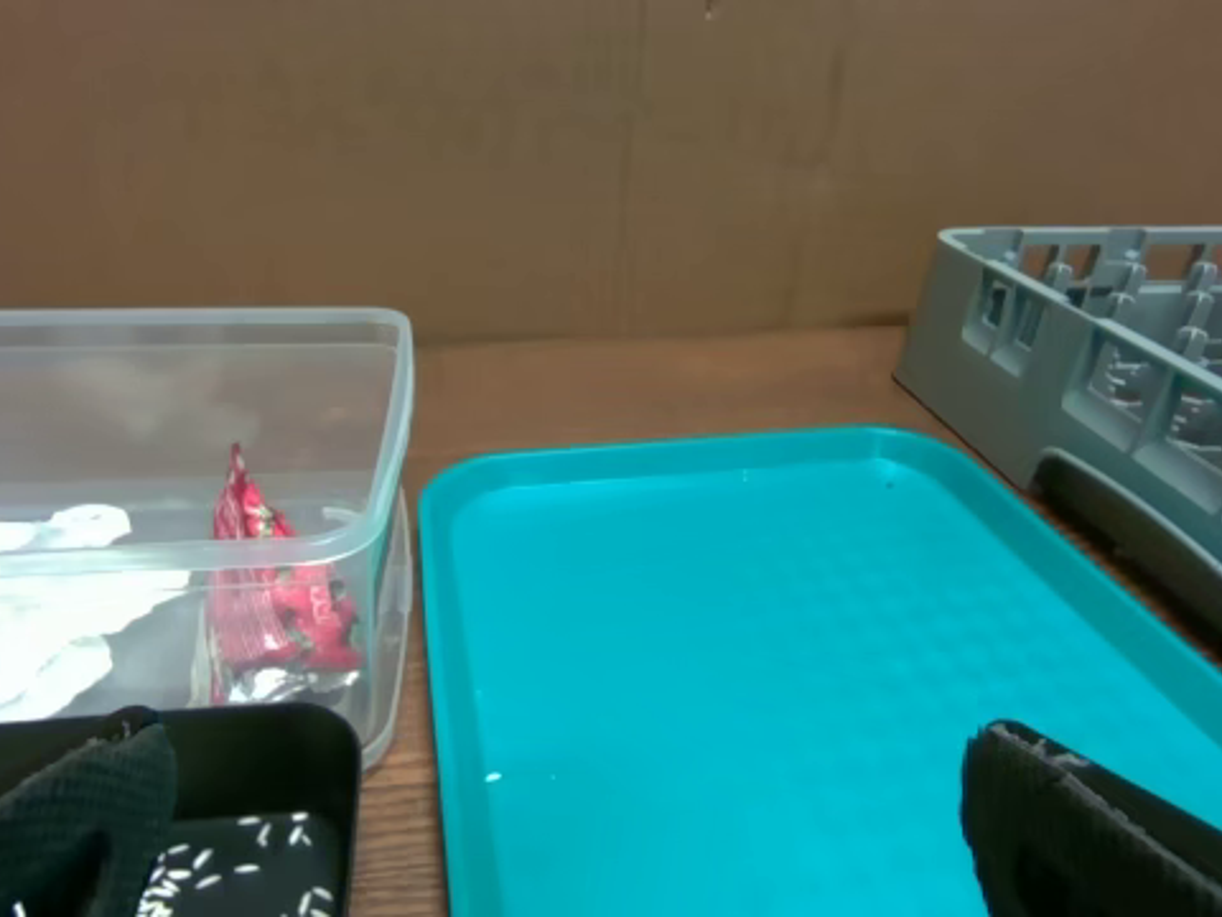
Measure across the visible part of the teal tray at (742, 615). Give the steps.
Real size: about 30.6 cm
Edges: (431, 680), (1210, 665)
Size in pixels = sqrt((1210 - 431)^2 + (680 - 665)^2) = 779 px
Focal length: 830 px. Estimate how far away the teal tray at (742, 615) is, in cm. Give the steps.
Distance from the camera = focal length * real size / size in pixels = 830 * 30.6 / 779 = 32.6 cm
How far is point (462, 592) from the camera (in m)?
0.369
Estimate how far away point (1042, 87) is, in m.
0.587
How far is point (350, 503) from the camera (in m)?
0.407
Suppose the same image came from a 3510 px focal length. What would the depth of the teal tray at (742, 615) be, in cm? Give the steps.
Distance from the camera = focal length * real size / size in pixels = 3510 * 30.6 / 779 = 137.9 cm
